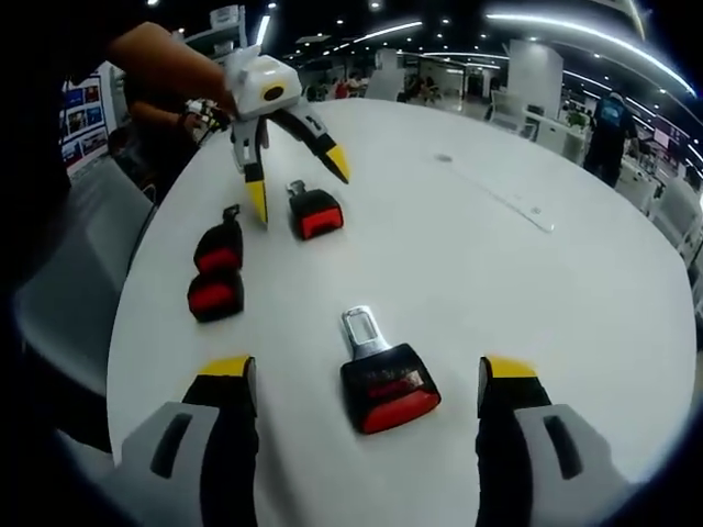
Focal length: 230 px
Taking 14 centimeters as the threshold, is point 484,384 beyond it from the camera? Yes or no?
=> No.
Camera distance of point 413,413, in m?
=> ~0.102 meters.
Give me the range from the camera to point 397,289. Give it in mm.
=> ~192 millimeters.
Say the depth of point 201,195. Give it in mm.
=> ~400 millimeters.
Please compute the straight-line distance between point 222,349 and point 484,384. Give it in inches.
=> ~7.2 inches.
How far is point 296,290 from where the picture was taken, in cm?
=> ~19.9 centimeters.
